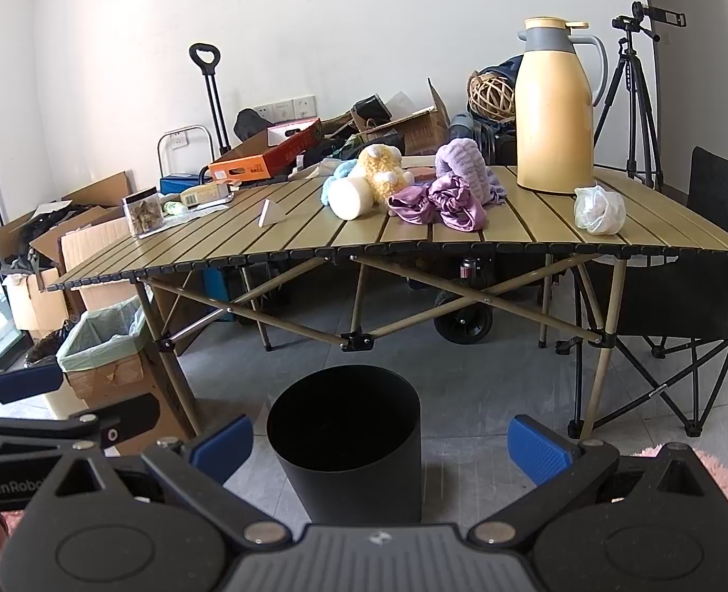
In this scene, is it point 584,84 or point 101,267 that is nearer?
point 584,84

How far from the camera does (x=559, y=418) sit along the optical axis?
767 millimetres

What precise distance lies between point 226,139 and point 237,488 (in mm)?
1142

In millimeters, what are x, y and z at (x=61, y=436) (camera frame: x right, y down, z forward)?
(-114, 49, 105)

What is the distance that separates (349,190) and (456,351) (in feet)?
2.188

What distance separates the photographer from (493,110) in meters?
1.158

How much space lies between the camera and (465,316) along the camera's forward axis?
1030 mm

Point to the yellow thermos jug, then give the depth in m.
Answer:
[555,109], 0.520 m

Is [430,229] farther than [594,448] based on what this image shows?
Yes

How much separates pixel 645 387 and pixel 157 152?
2025mm

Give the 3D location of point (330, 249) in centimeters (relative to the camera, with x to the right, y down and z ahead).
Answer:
(-4.0, -5.4, 45.2)

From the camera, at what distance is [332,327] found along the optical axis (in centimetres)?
126.2

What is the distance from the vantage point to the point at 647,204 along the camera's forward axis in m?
0.517

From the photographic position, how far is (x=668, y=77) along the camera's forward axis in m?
1.840

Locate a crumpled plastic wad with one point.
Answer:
(598, 210)

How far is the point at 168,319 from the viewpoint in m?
0.737

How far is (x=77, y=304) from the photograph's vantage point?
49.73 inches

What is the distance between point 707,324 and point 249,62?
1691 mm

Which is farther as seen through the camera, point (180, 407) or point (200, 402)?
point (200, 402)

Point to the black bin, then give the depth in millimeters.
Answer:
[346,445], 660 millimeters
